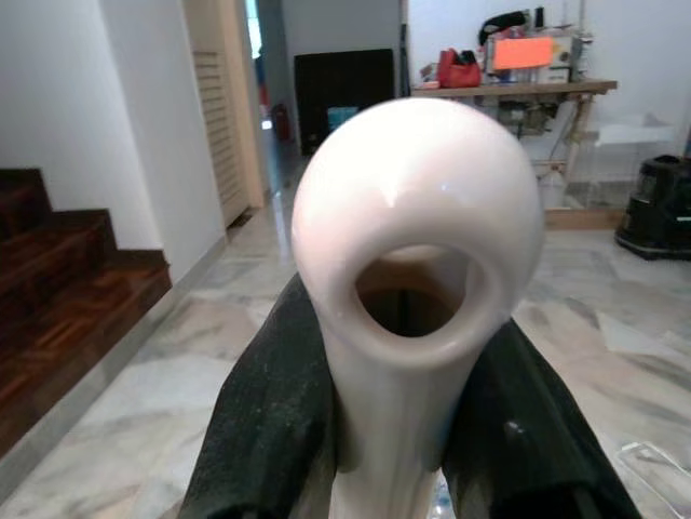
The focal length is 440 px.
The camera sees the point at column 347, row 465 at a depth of 8 centimetres.
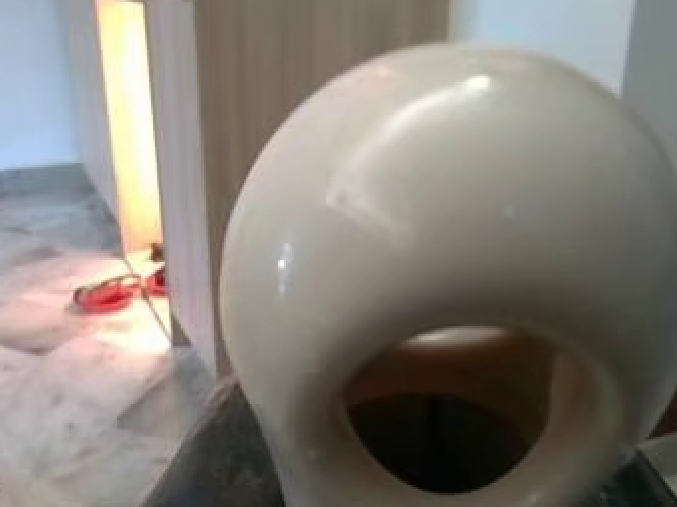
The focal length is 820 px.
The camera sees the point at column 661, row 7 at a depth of 102 centimetres.
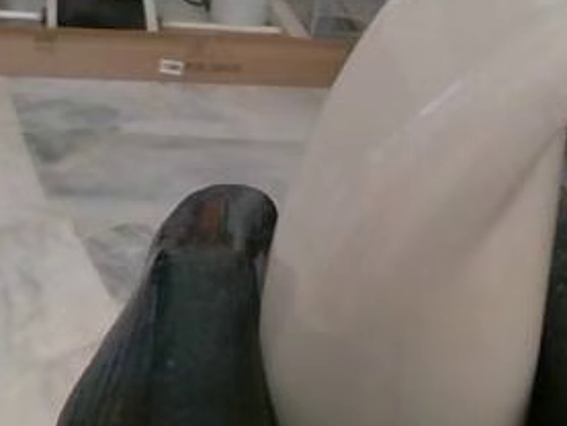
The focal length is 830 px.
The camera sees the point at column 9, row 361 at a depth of 104 centimetres.
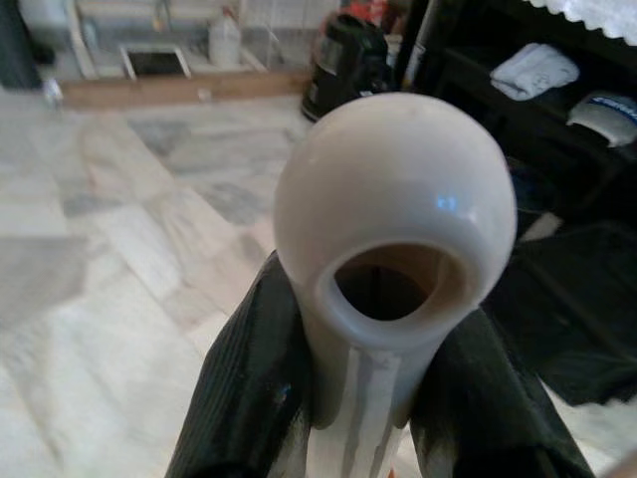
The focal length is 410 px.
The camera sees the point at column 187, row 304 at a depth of 99 centimetres.
